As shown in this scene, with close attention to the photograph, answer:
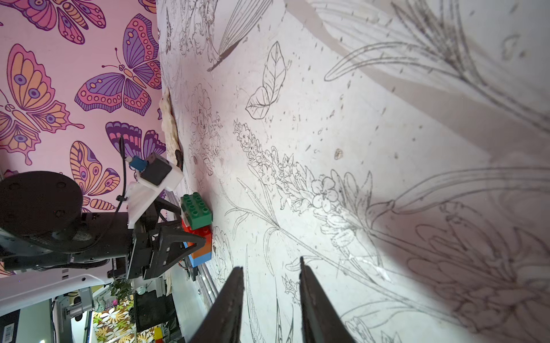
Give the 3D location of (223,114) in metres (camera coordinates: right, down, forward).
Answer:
(-0.058, -0.062, 0.239)

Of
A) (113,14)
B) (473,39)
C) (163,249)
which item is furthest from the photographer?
(113,14)

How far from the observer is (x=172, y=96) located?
1.525 feet

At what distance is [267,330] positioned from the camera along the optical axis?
8.14 inches

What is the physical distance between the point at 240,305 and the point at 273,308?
127 mm

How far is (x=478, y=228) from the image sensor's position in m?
0.070

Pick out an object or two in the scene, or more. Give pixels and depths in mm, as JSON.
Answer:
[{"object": "table", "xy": [387, 119], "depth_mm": 90}]

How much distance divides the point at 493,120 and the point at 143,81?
0.747 meters

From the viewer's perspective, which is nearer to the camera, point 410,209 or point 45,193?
point 410,209

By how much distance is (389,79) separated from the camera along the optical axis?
0.288ft

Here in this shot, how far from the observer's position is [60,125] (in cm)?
52.6

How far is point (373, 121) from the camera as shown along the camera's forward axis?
96 mm

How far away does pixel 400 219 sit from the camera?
9.0 centimetres

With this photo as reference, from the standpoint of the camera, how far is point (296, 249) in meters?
0.154

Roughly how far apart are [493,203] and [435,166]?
1.9 cm

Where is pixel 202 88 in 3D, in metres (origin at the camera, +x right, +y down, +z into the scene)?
(-0.102, -0.111, 0.288)

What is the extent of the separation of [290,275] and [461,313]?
0.358 feet

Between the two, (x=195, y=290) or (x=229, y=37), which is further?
(x=195, y=290)
